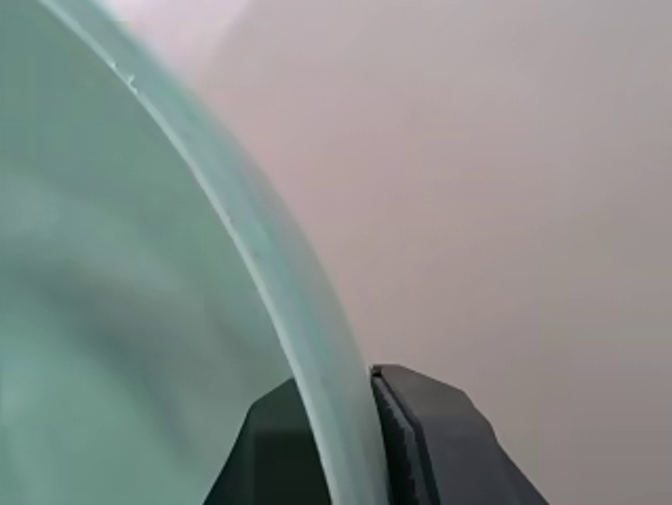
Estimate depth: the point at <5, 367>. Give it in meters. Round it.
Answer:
0.12 metres
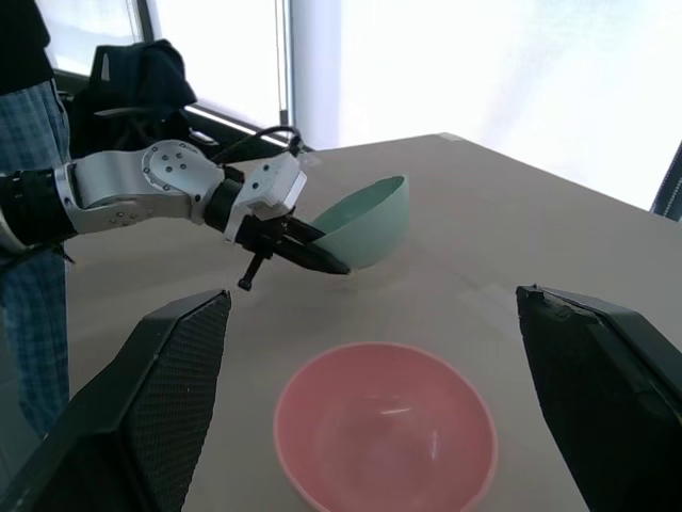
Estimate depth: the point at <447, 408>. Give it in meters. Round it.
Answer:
0.30 metres
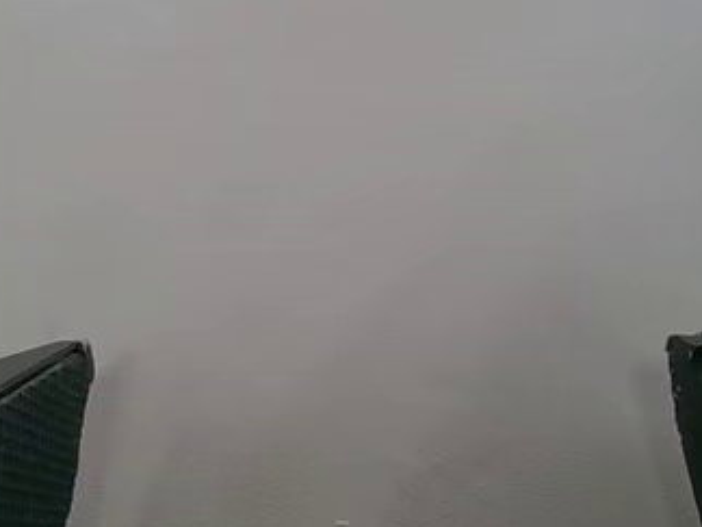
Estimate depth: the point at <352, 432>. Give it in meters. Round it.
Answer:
0.11 metres
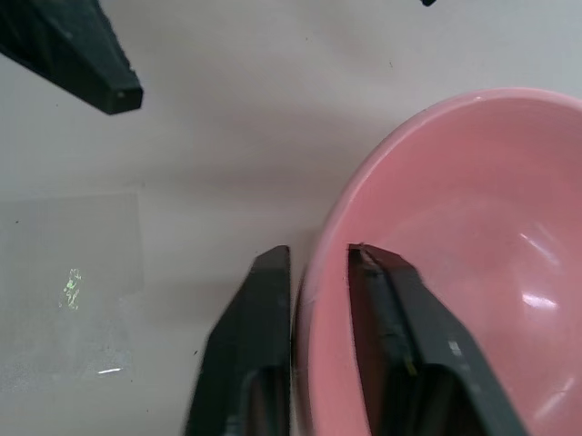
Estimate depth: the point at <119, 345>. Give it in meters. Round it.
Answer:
0.13 metres
